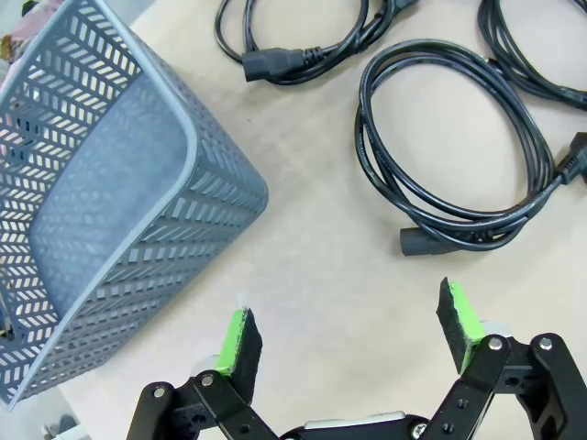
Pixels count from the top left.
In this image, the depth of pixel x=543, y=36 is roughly 20.1 centimetres.
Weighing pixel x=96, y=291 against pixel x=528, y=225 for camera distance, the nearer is pixel x=96, y=291.
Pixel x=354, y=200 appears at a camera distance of 23.9 centimetres.
